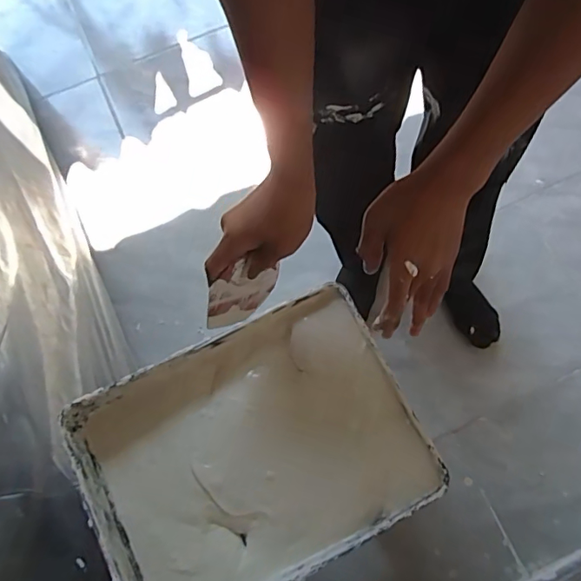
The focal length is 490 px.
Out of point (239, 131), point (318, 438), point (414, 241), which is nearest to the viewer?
point (414, 241)

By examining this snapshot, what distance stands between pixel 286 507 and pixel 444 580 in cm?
55.4

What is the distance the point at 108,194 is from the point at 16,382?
75.4cm

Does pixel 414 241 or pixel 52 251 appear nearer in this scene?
pixel 414 241

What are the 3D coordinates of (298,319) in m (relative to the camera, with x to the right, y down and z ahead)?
(0.011, 0.035, 0.597)

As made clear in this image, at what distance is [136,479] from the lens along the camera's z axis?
579 millimetres

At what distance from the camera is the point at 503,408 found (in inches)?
39.42

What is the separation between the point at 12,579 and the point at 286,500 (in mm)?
259

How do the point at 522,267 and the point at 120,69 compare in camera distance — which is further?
the point at 120,69

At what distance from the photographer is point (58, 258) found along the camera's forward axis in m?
0.905

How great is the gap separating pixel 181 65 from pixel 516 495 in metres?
1.299

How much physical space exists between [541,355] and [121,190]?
1.060 meters

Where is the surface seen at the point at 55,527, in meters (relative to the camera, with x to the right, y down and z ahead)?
(-0.241, 0.245, 0.526)

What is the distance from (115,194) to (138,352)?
0.425 m

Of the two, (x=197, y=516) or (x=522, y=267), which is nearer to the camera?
(x=197, y=516)

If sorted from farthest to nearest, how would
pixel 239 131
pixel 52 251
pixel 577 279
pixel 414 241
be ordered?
pixel 239 131, pixel 577 279, pixel 52 251, pixel 414 241

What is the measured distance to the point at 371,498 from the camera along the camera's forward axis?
53.6 cm

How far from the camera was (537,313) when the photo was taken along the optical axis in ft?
3.420

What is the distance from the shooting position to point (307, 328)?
0.594m

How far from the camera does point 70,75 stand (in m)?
1.631

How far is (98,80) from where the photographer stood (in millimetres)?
1354

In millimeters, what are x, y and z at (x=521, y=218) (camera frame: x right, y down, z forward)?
(525, -164, 1088)

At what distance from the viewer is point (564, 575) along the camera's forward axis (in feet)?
2.720
